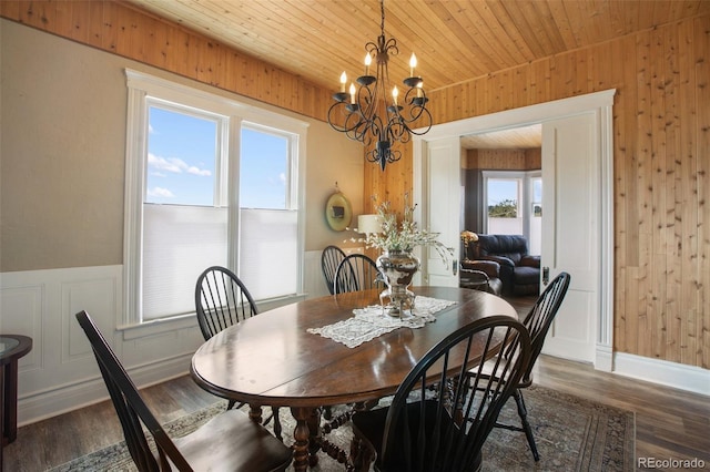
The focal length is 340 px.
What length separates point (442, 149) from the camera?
417cm

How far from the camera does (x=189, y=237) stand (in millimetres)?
3020

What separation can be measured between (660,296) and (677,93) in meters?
1.67

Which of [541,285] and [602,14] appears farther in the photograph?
[541,285]

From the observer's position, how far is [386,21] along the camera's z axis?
2.71 metres

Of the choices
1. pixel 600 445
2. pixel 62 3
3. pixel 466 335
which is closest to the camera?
pixel 466 335

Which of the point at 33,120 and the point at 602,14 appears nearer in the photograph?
the point at 33,120

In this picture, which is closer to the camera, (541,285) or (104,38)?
(104,38)

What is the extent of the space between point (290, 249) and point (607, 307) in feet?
10.4

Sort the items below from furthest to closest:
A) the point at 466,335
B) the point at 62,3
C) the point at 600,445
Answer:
1. the point at 62,3
2. the point at 600,445
3. the point at 466,335

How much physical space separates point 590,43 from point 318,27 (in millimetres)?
2469

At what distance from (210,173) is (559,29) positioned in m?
3.34

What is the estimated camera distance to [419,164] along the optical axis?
4.27 m

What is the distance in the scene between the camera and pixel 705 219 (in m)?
2.64

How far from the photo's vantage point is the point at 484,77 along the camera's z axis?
3.75m

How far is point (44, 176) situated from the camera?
2.27m

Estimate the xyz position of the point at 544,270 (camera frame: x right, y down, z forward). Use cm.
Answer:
(192, 36, 344)

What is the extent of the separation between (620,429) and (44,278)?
3855 mm

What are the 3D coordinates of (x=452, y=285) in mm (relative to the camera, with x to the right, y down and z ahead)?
(1178, 599, 4102)

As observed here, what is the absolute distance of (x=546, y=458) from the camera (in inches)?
72.7

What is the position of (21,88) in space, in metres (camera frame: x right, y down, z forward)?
(-2.16, -0.96, 2.19)

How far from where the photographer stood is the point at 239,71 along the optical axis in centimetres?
332

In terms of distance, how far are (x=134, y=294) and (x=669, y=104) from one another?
4598 mm
